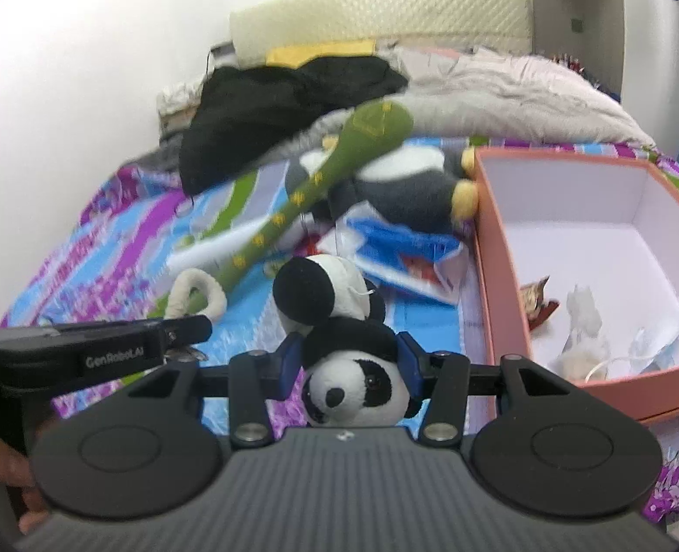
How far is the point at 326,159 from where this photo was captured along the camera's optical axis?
17.03 inches

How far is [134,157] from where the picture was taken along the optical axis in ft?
4.831

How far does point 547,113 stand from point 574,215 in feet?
1.250

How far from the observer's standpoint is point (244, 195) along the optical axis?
617mm

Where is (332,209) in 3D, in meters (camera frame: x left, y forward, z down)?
(0.010, 0.451, -0.095)

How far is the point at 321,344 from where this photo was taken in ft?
0.453

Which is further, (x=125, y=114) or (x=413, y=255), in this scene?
(x=125, y=114)

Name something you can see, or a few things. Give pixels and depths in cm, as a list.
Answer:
- open pink box (603, 271): 32.8 cm
- small panda plush (342, 349): 13.6 cm

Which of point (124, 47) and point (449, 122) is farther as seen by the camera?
point (124, 47)

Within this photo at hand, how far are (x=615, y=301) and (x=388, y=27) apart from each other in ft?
5.989

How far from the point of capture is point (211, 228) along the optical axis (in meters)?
0.559

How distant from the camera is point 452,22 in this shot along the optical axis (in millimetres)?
1319

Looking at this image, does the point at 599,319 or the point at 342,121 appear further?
the point at 342,121

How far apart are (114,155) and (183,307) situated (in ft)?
5.561

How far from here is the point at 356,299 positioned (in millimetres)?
155

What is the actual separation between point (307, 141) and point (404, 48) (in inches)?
25.62

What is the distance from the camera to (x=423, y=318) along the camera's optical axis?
0.349 meters

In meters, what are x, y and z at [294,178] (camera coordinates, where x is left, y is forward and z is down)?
(0.070, 0.483, -0.152)
